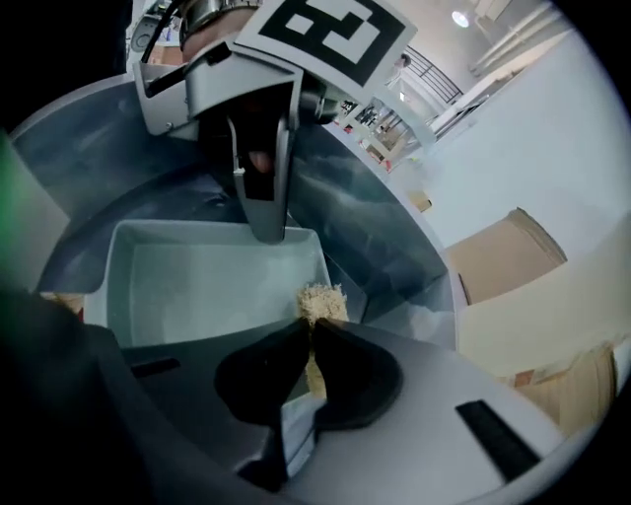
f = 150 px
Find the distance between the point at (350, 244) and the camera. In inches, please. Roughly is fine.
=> about 8 inches
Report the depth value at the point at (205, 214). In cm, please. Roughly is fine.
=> about 14 centimeters
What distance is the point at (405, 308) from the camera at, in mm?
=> about 160 millimeters
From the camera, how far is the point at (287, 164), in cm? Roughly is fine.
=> about 8 centimeters
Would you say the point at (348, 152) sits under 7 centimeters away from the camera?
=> no
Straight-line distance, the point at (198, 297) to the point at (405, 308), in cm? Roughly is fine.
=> about 23 centimeters
